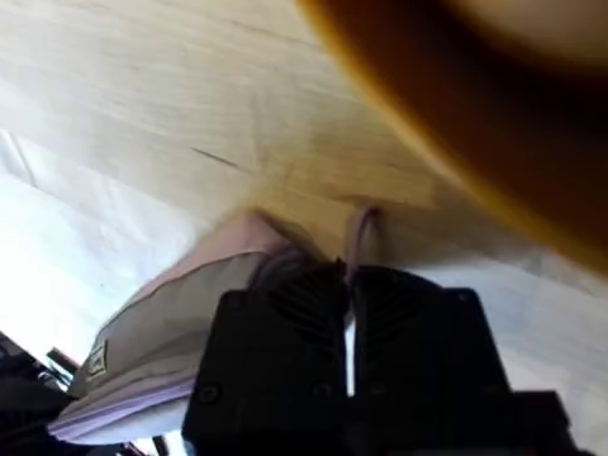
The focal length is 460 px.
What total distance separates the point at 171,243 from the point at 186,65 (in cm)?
13.2

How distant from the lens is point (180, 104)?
0.749 feet

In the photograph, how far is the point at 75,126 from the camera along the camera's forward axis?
0.30 m

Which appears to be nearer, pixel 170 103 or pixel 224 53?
pixel 224 53

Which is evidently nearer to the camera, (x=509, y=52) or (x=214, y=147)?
(x=509, y=52)

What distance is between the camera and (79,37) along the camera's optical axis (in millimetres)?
246

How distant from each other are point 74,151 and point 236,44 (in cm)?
17.9

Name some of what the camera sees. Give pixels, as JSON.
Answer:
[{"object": "bag", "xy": [171, 332]}]

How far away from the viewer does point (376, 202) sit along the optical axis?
0.19m

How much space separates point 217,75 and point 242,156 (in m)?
0.04

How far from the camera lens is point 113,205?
32.8 cm

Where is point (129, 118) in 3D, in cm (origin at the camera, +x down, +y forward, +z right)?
(-5.9, 25.9, -9.3)

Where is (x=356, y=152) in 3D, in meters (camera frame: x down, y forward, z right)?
(-0.030, 0.180, 0.021)

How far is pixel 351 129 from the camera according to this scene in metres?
0.18

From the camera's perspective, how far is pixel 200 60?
0.668 ft

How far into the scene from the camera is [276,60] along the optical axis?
0.589 feet

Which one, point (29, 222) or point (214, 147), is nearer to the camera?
point (214, 147)

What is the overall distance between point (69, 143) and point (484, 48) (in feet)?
0.91
